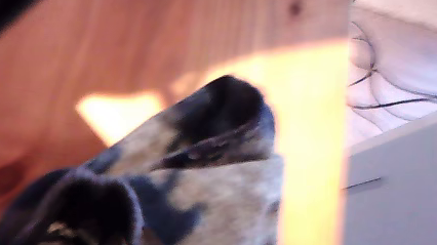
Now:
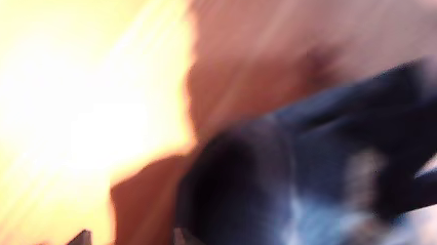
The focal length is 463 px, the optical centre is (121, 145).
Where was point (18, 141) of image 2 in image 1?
out of view
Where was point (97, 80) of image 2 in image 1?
out of view
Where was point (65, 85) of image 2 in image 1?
out of view
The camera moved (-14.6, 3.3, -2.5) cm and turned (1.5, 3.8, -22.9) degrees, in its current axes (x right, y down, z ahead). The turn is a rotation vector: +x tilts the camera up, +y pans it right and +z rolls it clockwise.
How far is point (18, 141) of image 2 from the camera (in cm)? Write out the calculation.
In image 1: out of view, so can't triangulate
Depth by eye ~ 15.9 cm
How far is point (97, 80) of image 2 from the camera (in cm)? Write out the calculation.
In image 1: out of view, so can't triangulate
Depth by eye ~ 17.1 cm
